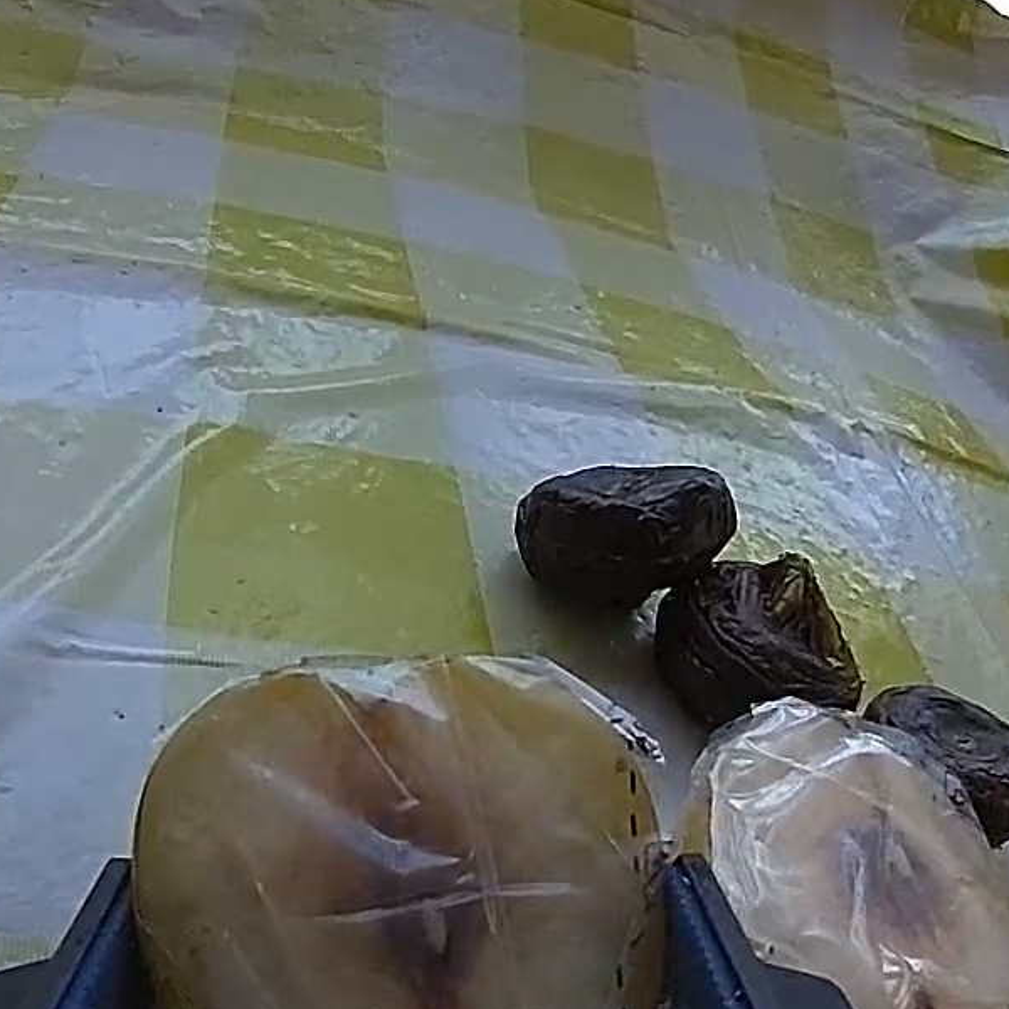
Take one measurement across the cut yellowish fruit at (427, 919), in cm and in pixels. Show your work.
True size ≈ 5.7 cm
Endpoints: (142, 940), (652, 904)
Size in the image = √((652 − 142)² + (940 − 904)²) = 511 px
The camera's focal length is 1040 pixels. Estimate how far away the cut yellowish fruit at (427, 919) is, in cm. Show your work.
Depth = focal length × true size / size in the image = 1040 × 5.7 / 511 = 11.6 cm
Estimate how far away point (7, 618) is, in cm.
15.6
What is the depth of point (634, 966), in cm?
11.0
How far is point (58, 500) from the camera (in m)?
0.177
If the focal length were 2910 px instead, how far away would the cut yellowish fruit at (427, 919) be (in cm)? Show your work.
Depth = focal length × true size / size in the image = 2910 × 5.7 / 511 = 32.5 cm
